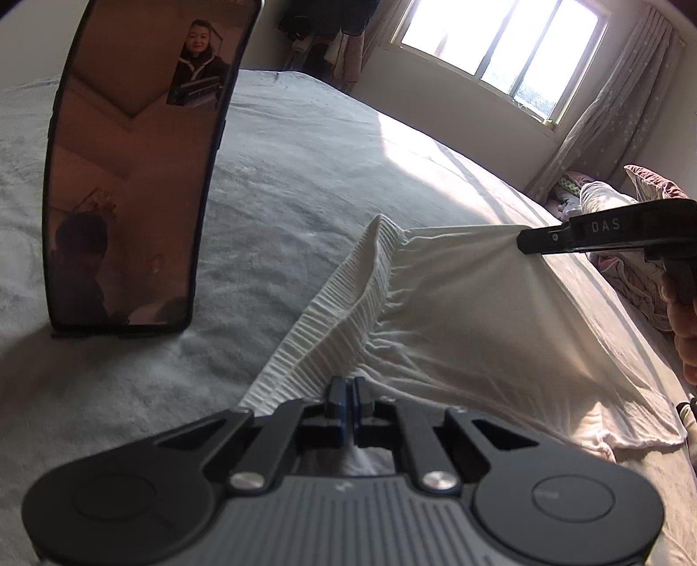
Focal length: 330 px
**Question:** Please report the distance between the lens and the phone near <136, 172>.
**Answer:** 4.2 inches

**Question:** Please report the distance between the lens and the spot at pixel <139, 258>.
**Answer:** 4.8 inches

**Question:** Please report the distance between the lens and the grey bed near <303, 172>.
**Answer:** 13.8 inches

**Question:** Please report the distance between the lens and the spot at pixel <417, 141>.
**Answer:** 40.8 inches

